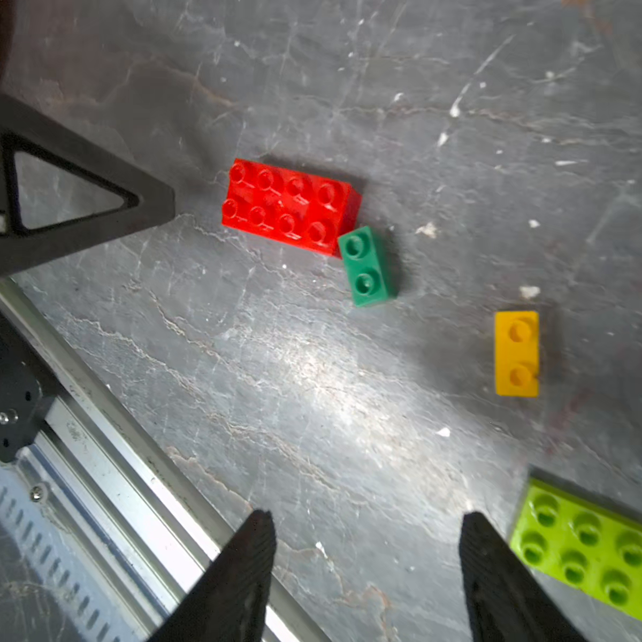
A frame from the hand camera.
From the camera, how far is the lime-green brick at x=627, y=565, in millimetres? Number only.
139

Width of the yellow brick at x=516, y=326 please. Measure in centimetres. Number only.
1.6

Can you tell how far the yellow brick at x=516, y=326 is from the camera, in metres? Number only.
0.141

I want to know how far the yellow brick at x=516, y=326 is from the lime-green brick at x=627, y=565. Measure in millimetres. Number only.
96

